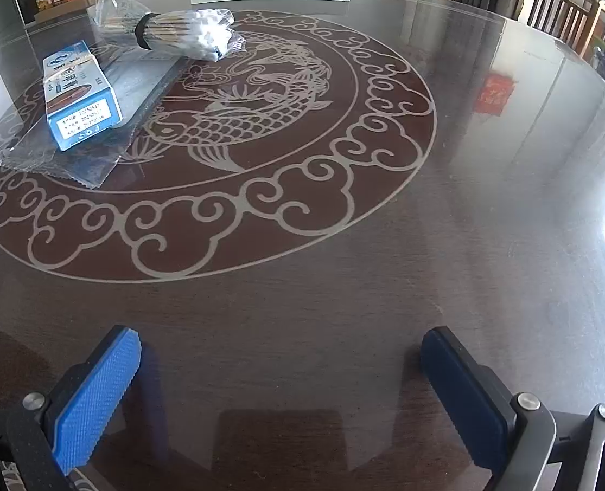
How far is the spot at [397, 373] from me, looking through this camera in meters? 0.111
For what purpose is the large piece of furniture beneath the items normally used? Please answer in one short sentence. It is a table, normally used for dining or for placing objects upon.
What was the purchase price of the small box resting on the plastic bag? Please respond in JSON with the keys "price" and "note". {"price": null, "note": "The purchase price cannot be determined from the photo."}
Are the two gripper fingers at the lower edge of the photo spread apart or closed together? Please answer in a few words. Spread apart.
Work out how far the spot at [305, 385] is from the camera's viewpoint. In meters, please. 0.108
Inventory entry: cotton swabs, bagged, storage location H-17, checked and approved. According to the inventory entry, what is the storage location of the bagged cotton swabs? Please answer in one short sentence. The storage location of the bagged cotton swabs is H-17.
